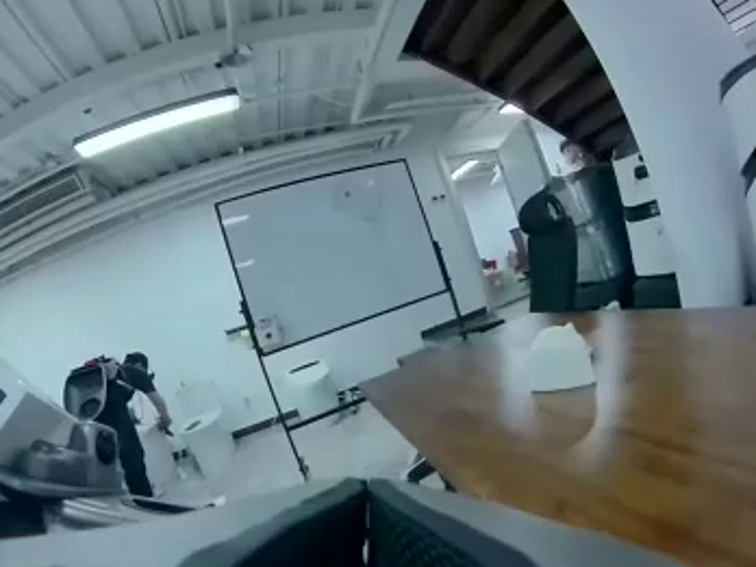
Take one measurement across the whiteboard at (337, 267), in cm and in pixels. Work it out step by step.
Real size ≈ 86.5 cm
Opposite edges: (308, 180), (355, 320)
Apparent size = √((355 − 308)² + (320 − 180)²) = 148 px
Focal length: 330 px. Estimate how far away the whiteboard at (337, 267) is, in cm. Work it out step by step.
Depth = focal length × real size ÷ apparent size = 330 × 86.5 ÷ 148 = 192.9 cm
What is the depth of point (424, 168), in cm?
364.4
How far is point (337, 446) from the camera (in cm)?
231.7
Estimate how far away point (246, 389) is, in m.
3.117
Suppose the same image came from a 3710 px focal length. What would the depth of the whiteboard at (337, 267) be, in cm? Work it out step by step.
Depth = focal length × real size ÷ apparent size = 3710 × 86.5 ÷ 148 = 2168.3 cm
